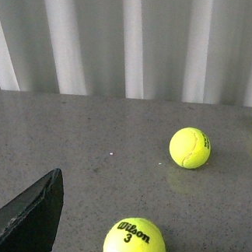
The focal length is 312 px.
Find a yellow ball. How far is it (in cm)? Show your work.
Location: (133, 249)
Endpoints: (103, 250), (166, 250)
Span in the image = 166 − 103 = 63 px
Real span ≈ 6.9 cm
Distance = focal length × real span ÷ span in the image = 312 × 6.9 ÷ 63 = 34.2 cm
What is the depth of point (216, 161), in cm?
53.8
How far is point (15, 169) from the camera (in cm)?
49.5
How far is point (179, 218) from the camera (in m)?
0.427
